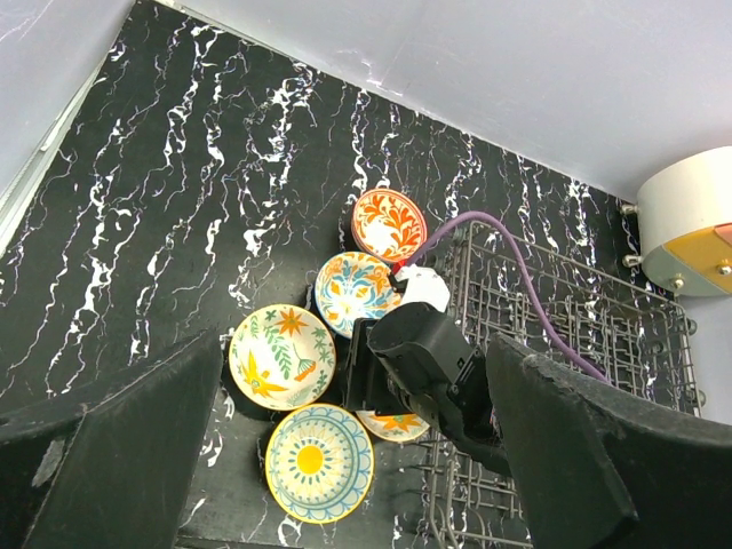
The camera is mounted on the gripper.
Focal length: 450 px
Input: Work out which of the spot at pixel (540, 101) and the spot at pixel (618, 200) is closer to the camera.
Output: The spot at pixel (540, 101).
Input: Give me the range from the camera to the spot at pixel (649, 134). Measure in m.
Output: 0.806 m.
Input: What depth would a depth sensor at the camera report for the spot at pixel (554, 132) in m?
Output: 0.832 m.
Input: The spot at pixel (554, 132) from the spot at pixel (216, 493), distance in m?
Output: 0.806 m.
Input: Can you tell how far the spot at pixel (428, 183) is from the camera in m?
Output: 0.764 m.
